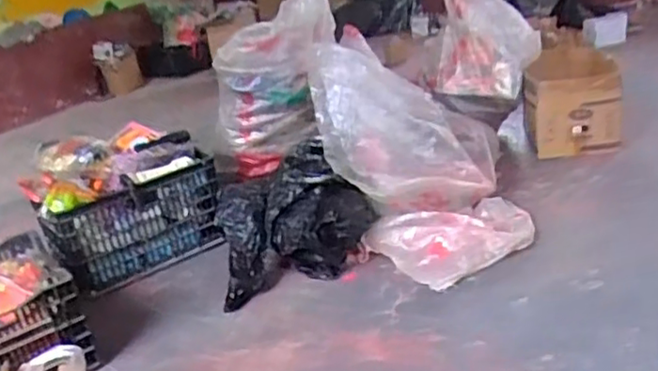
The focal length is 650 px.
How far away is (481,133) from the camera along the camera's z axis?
86.11 inches

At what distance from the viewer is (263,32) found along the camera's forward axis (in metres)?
2.159

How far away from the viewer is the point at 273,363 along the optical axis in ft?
4.803

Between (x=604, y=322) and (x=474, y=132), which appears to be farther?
(x=474, y=132)

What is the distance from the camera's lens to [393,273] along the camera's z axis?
1.735m

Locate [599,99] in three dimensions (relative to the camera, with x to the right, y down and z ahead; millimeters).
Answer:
(904, -288, 2144)

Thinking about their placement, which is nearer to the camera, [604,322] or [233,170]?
[604,322]

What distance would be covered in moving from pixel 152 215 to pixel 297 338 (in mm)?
668

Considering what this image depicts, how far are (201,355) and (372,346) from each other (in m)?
0.421

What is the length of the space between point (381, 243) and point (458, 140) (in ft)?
1.384

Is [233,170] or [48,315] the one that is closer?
[48,315]

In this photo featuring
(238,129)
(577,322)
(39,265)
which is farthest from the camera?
(238,129)

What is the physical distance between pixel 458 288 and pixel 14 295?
3.514 feet

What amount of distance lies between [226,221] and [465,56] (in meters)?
1.120

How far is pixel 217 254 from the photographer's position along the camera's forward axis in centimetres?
195.0

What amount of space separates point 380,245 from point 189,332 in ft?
1.870

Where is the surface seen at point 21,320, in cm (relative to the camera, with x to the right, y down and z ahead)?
(-66.0, 28.9, 140.6)

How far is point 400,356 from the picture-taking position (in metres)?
1.387

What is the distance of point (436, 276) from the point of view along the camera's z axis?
165.6 cm

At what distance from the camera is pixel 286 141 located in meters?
2.174

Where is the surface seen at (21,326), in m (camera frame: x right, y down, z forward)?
(-0.661, 0.302, 1.409)

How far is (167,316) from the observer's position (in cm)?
174.3

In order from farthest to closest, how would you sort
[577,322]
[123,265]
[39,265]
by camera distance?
[123,265], [39,265], [577,322]
